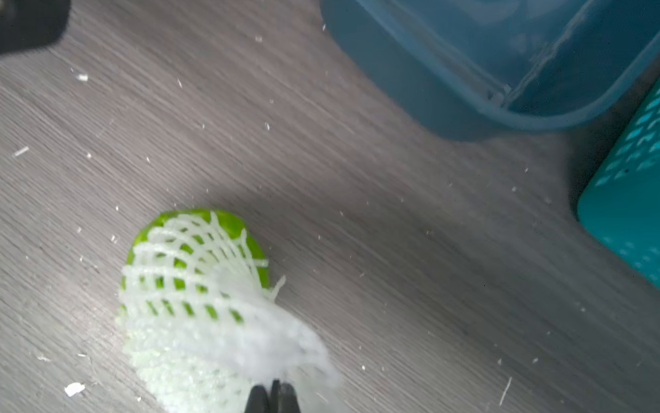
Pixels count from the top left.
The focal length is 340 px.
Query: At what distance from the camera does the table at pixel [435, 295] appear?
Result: 21.3cm.
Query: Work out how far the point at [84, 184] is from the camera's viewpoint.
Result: 18.6cm.
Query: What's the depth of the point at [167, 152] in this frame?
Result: 19.5cm.
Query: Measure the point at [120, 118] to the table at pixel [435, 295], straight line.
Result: 21.8cm.
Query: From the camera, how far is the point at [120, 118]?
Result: 19.2cm.
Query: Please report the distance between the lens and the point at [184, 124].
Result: 19.8cm.
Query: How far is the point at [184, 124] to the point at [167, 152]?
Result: 1.9cm.
